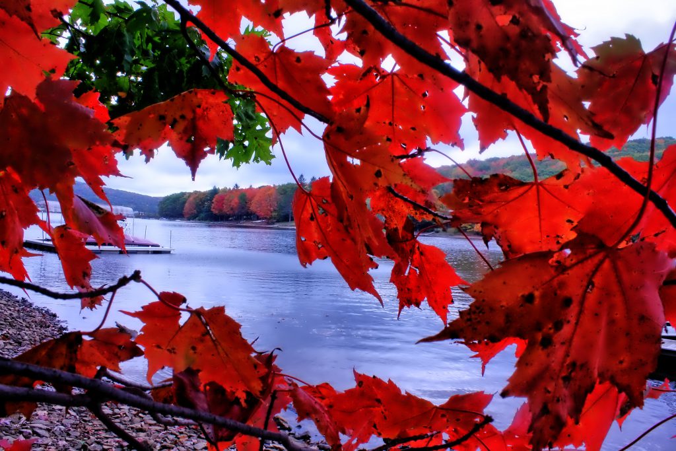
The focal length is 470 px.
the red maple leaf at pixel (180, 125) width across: 90 millimetres.
